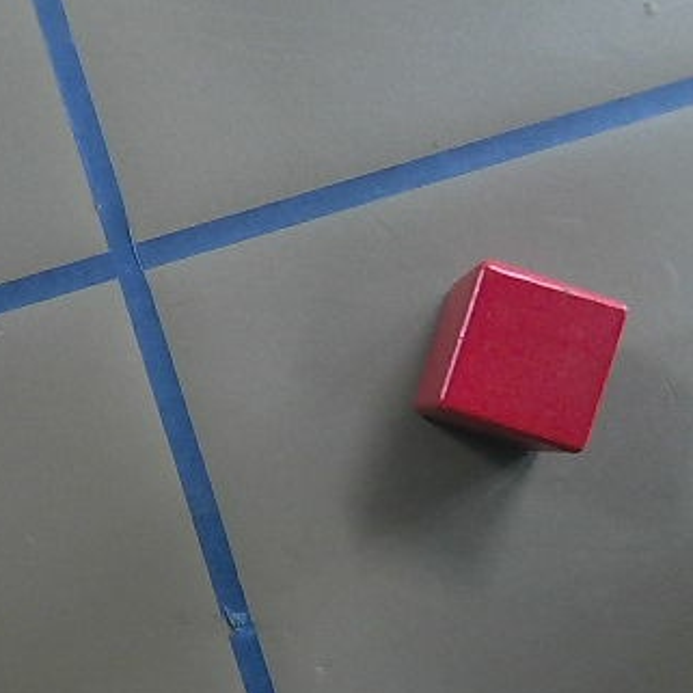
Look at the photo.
> narrower than 5.4 inches, the red block?
Yes.
